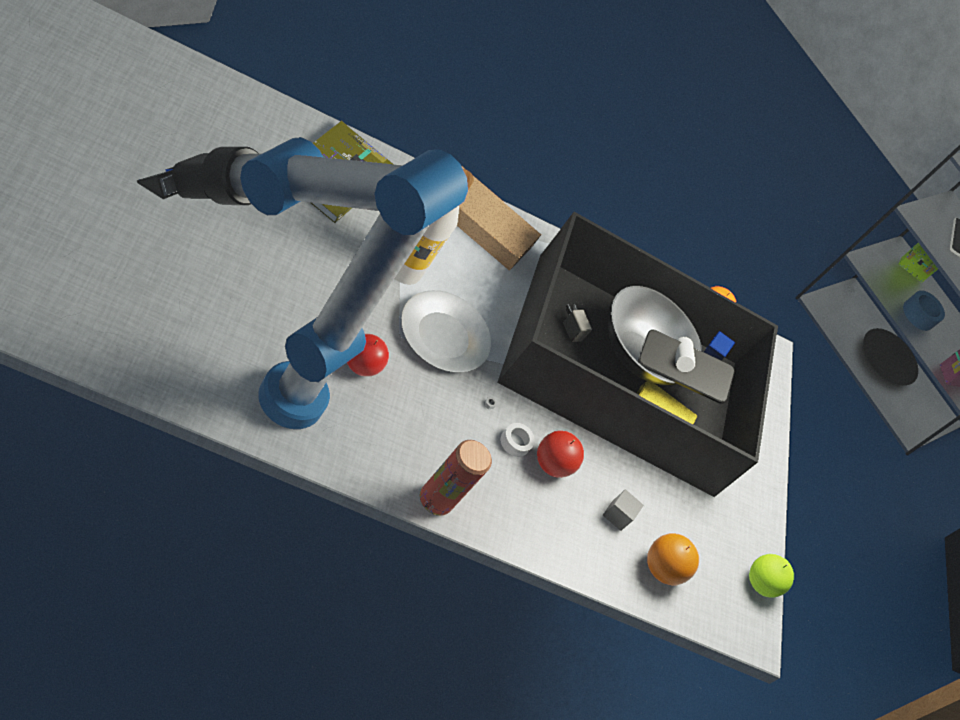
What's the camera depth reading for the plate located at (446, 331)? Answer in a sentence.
In this image, the depth of the plate located at (446, 331) is roughly 196 centimetres.

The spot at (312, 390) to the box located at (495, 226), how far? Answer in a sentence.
The box located at (495, 226) lies at a distance from the spot at (312, 390) of about 53 centimetres.

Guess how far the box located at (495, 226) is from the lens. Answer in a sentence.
In camera coordinates, the box located at (495, 226) has a depth of 209 centimetres.

